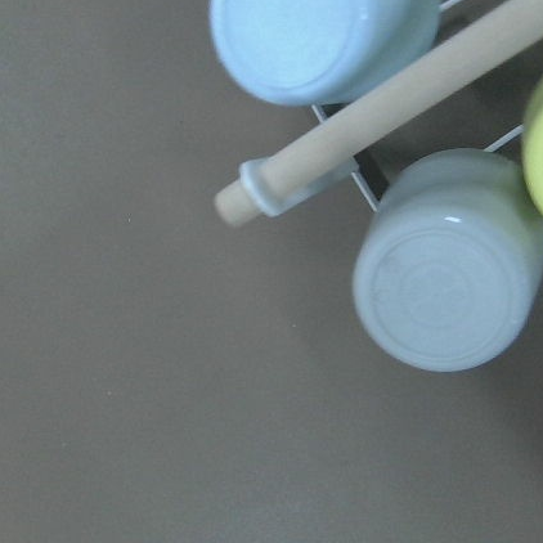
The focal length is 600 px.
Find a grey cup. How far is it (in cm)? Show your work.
Position in the image: (447, 266)
Opposite edges: (370, 227), (537, 292)
Size in pixels = sqrt((537 - 370)^2 + (292 - 227)^2) = 179 px
Physical size ≈ 6.2 cm
Distance from the camera = focal length * physical size / size in pixels = 600 * 6.2 / 179 = 20.8 cm
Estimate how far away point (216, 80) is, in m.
0.375
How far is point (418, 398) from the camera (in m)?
0.371
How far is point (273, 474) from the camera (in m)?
0.407
